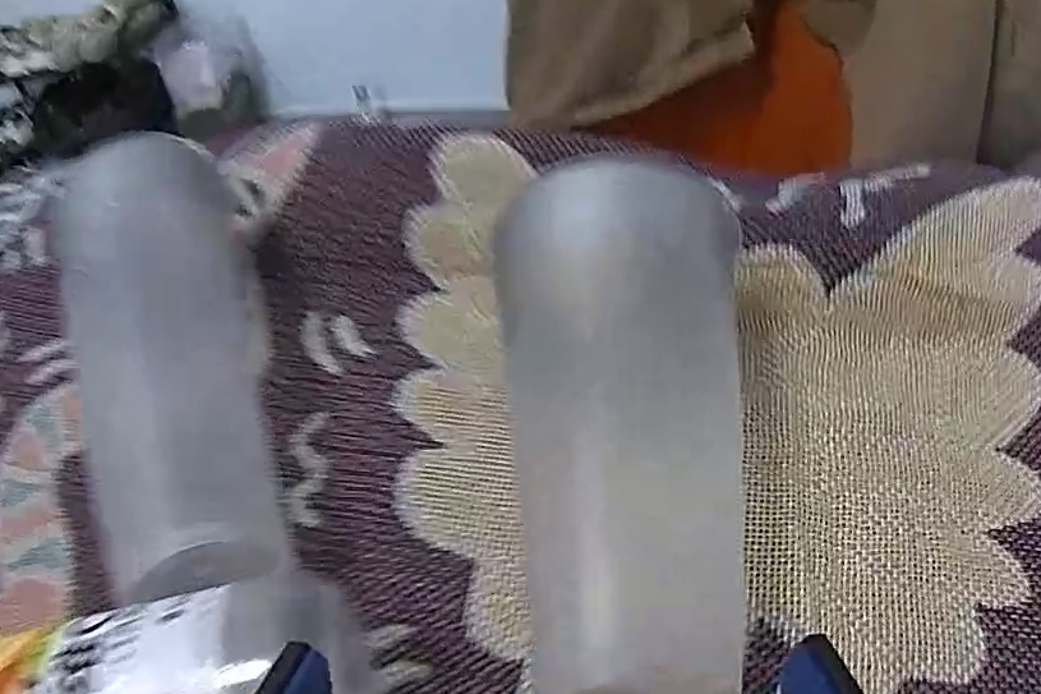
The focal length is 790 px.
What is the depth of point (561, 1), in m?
0.740
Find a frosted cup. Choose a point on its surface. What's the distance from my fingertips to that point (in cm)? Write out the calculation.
Where the fingertips would meet: pixel (558, 656), depth ≈ 12.9 cm
Frosted cup: pixel (613, 253), depth ≈ 22.2 cm
Forward = object depth - fingertip depth = 22.2 - 12.9 = 9.3 cm
Right of the fingertips ≈ 1.7 cm
Down from the fingertips ≈ -9.0 cm
Distance = √(forward² + right² + down²) = √(9.3² + 1.7² + (-9.0)²) = 13.1 cm
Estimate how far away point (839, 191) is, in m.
0.281
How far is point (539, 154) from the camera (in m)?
0.324
